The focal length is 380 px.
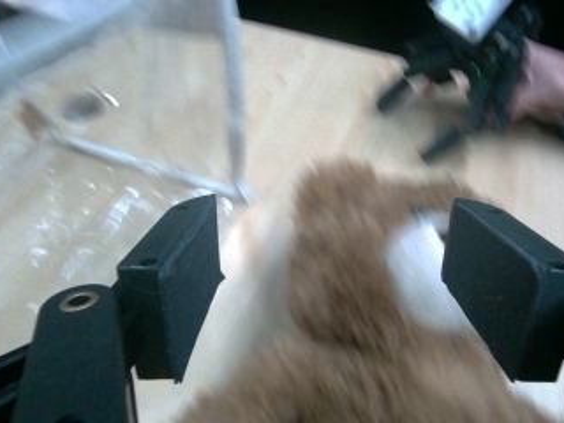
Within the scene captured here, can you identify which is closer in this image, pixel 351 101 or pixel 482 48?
pixel 482 48

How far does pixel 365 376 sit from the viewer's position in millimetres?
156

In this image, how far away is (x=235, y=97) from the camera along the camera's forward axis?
0.241m

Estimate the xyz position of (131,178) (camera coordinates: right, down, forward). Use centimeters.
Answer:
(-13.3, -2.9, 34.4)

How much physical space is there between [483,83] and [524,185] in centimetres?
10.2

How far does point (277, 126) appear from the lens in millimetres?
394

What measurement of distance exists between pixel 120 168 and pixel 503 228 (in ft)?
1.101

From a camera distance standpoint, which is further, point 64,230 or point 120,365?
point 64,230

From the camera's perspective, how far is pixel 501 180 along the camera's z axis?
0.348 meters

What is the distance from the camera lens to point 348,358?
0.164 metres

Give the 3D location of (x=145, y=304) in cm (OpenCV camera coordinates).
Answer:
(-2.5, 1.7, 7.2)

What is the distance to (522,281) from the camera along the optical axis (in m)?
0.072

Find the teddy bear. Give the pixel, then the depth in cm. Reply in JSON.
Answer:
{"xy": [348, 291], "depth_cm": 16.9}

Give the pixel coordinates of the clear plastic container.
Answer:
(101, 133)

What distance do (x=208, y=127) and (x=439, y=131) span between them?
23.8cm

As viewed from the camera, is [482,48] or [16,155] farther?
[16,155]

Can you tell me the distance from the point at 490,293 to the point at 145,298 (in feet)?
0.237

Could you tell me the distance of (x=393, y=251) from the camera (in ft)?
0.547

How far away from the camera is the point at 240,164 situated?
0.941 feet
